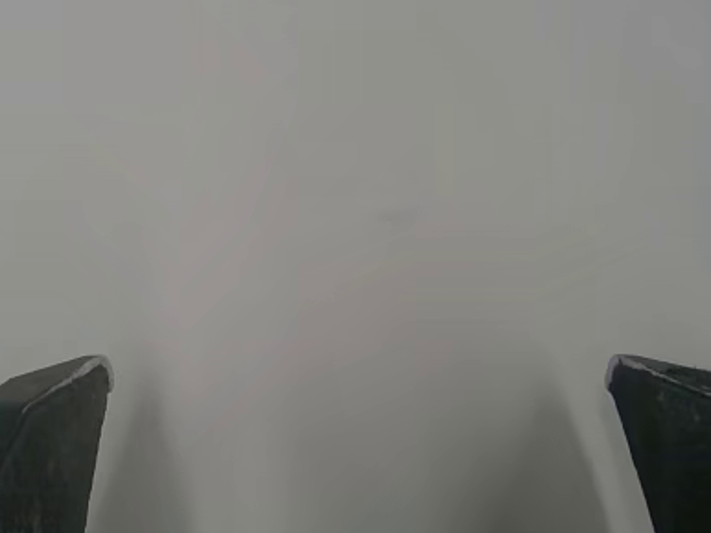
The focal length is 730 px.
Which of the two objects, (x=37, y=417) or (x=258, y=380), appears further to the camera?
(x=258, y=380)

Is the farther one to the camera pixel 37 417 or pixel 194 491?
pixel 194 491

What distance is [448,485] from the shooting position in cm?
11.0

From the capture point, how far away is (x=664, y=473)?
88 mm

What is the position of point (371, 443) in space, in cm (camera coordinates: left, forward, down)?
(-0.2, 11.2, 2.7)

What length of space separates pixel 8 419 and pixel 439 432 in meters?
0.066

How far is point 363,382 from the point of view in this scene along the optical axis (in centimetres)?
11.7

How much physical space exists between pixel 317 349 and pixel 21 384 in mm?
49

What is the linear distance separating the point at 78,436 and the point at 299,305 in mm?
46

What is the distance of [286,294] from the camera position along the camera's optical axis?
0.403 feet

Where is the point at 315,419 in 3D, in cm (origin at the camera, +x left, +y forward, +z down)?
(0.6, 11.4, 2.4)

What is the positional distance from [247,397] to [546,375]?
0.048 meters

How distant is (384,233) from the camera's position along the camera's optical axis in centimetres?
12.9

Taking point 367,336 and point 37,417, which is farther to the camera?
point 367,336

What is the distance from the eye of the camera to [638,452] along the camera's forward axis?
93mm

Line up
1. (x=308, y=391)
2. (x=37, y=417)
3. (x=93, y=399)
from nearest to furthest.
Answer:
(x=37, y=417)
(x=93, y=399)
(x=308, y=391)

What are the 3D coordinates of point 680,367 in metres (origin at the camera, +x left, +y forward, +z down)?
(-0.040, 0.092, 0.013)

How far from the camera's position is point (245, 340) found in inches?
4.68

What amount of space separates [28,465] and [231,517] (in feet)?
0.146

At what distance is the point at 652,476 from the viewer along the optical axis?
0.090m

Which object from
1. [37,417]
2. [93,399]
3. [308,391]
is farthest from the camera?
[308,391]

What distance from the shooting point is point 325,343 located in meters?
0.119
